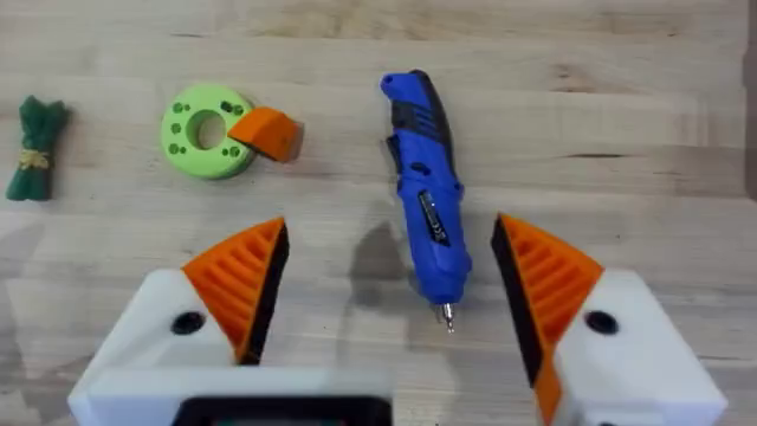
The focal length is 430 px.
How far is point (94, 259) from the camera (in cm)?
41.6
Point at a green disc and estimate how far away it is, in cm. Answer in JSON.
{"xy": [219, 161], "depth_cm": 39.3}
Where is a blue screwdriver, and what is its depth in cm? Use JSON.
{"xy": [429, 187], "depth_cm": 35.7}
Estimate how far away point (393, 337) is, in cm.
39.0
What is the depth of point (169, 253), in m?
0.412
